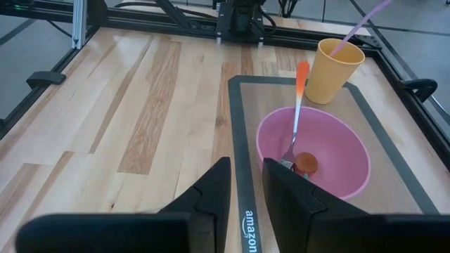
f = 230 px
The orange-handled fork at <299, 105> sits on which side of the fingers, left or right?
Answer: It's right for the orange-handled fork at <299, 105>.
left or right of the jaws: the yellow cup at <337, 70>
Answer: Right, no doubt.
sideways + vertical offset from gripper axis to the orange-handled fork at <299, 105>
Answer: Move 9.8 cm right and 3.2 cm down.
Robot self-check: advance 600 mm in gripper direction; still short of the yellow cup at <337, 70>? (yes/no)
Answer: no
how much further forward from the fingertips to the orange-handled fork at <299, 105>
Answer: 23.4 cm from the fingertips.
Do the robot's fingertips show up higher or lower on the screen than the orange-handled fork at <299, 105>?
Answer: The robot's fingertips are lower in the 2D image.
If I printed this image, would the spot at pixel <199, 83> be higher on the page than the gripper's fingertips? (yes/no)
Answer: Yes.
